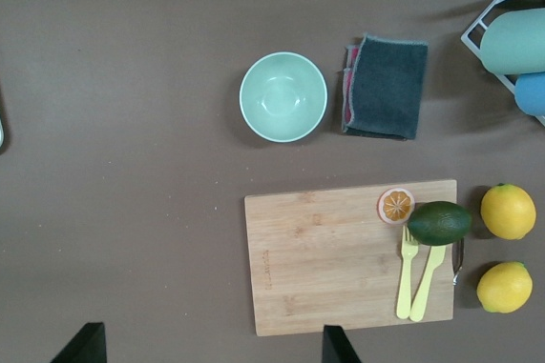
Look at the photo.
**Question:** What forward advance puts the fingertips level with the green bowl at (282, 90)? (Unit: mm) Digits only.
**Answer:** 396

**Question:** Before grasping, in my camera's picture, do I need to go up or down to point straight at the green bowl?
**Answer:** up

**Question:** Sideways distance, fingertips to the green bowl? (Unit: mm) Digits only. Use signs: + is right.
**Answer:** 74

**Question:** Is the fingertip distance to the cutting board at (325, 257) shorter than 200 millimetres? True or false?
**Answer:** False

